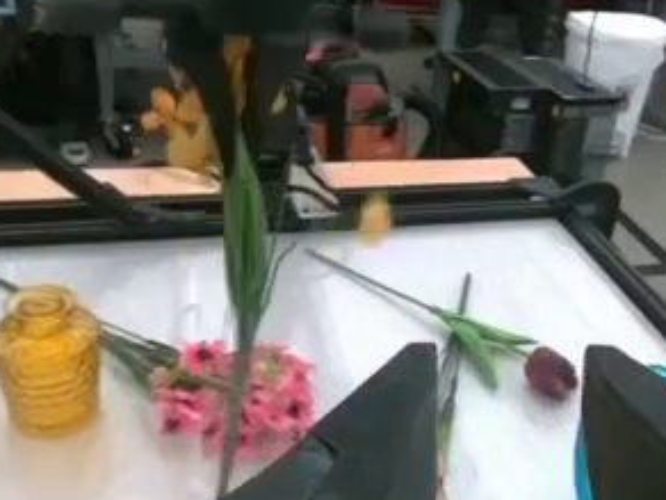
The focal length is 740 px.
<question>distance camera pixel (x=616, y=21)</question>
<answer>approximately 3.00 metres</answer>
<question>Can you see whether pixel (x=559, y=147) or pixel (x=470, y=352) is farther from the camera?</question>
<answer>pixel (x=559, y=147)</answer>
<question>Which one's further back, pixel (x=473, y=12) or pixel (x=539, y=297)?</question>
<answer>pixel (x=473, y=12)</answer>
